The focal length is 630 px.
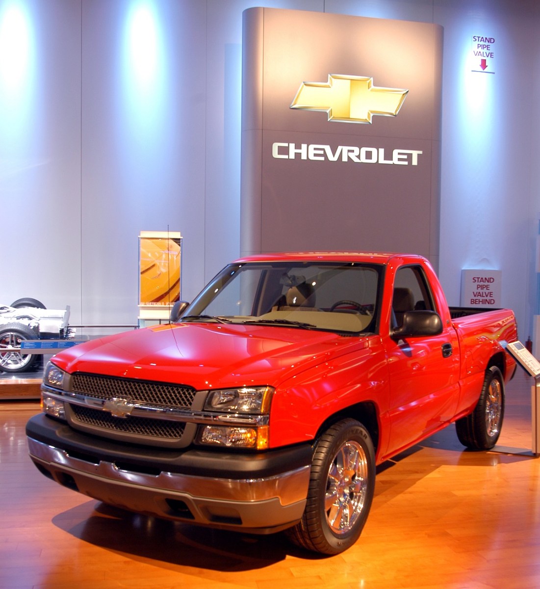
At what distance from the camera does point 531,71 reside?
39.6 ft

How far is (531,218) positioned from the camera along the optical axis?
12133 millimetres

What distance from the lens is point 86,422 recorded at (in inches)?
127

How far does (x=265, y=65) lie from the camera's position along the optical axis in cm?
959

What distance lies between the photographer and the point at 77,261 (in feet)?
33.4

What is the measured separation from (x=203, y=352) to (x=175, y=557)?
111 centimetres

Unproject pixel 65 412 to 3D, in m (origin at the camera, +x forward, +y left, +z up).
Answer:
(3.33, 1.07, -0.62)

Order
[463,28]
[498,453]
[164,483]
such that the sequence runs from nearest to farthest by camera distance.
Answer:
[164,483] → [498,453] → [463,28]

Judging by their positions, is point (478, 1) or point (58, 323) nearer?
point (58, 323)

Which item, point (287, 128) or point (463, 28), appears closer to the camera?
point (287, 128)

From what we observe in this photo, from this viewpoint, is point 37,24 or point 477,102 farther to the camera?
point 477,102

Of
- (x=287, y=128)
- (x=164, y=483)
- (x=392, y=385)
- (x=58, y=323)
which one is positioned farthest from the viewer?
(x=287, y=128)

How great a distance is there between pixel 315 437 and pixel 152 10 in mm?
9304

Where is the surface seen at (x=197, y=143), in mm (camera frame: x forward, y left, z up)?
(10570, 1215, 2524)

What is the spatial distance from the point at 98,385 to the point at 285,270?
1.63m

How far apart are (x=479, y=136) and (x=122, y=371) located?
10.5 metres

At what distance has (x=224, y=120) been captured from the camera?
1060 centimetres

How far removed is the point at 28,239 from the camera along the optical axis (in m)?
10.1

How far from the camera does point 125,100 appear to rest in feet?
33.9

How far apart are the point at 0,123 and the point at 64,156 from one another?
42.9 inches

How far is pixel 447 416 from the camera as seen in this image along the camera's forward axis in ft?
15.1

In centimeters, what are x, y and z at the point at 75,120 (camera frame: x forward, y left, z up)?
(1016, 313, 279)

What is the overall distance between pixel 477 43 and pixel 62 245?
8411mm
